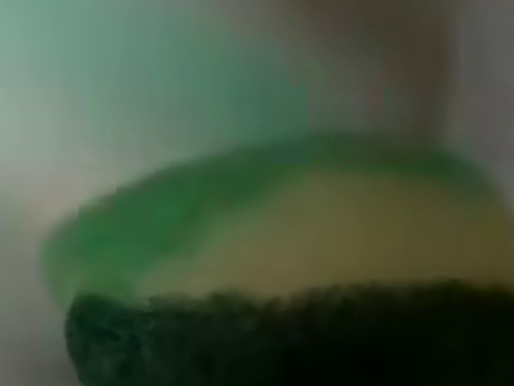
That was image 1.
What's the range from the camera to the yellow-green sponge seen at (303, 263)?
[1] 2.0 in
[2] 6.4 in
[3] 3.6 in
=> 3
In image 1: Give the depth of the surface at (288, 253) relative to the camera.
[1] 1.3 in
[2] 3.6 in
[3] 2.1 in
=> 2
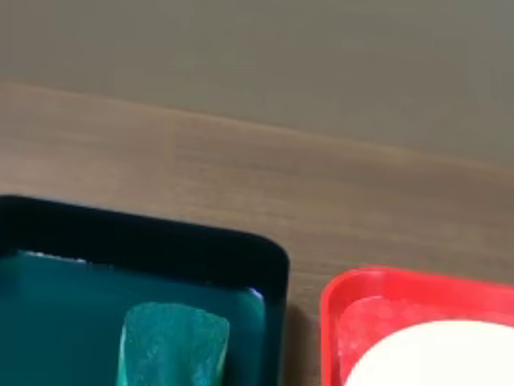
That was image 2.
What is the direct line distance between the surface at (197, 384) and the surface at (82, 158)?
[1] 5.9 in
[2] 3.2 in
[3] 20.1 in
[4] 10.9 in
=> 4
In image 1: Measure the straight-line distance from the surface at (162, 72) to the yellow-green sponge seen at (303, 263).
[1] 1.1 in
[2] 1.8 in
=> 1
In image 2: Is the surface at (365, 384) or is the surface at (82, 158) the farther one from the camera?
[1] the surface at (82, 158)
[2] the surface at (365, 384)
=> 1
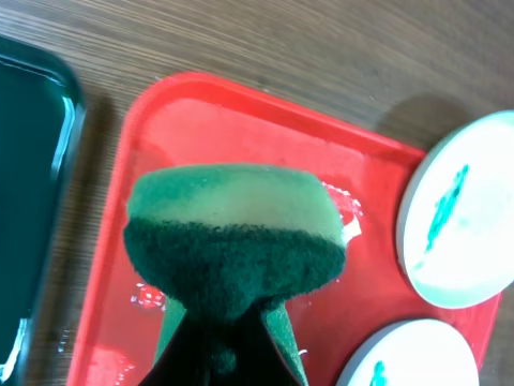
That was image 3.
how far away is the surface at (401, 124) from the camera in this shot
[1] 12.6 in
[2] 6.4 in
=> 1
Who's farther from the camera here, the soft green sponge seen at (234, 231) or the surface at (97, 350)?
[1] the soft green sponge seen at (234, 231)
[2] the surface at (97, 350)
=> 2
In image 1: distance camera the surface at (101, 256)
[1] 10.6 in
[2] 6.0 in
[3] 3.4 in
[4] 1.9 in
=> 3
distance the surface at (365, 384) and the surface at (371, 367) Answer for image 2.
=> 0.5 in
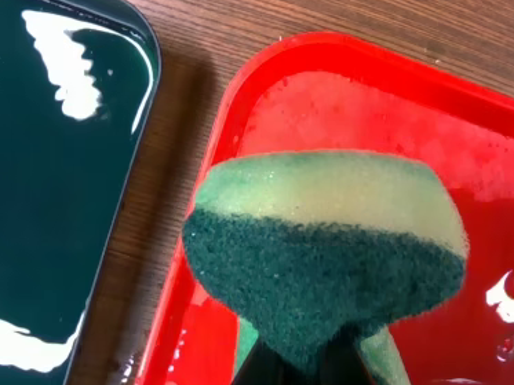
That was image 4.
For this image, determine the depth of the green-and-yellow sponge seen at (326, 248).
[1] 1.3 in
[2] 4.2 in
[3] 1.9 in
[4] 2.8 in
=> 4
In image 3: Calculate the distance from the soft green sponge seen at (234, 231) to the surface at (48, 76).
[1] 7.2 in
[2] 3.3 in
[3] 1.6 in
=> 1
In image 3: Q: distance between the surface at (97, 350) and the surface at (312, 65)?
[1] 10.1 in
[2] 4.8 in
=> 1
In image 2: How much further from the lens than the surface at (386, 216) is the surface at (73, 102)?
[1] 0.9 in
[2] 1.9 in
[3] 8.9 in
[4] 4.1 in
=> 4
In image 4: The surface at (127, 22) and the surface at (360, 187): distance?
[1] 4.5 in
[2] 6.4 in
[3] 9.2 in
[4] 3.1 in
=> 2
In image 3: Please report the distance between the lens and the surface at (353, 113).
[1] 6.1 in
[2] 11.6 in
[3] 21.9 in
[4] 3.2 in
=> 2
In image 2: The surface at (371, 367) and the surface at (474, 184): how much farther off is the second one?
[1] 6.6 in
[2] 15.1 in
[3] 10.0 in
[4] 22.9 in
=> 3
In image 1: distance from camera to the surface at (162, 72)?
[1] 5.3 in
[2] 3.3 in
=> 2
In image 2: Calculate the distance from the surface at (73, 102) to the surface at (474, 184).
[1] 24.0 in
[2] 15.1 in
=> 2
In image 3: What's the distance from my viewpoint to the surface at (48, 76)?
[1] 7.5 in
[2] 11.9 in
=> 1
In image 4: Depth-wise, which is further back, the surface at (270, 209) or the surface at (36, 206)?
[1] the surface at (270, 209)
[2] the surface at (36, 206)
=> 2
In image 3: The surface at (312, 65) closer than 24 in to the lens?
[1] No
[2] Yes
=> 2
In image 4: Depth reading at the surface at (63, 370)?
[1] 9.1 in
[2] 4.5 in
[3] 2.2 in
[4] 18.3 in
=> 1
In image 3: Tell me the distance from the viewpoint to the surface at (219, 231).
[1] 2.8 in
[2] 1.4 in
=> 1
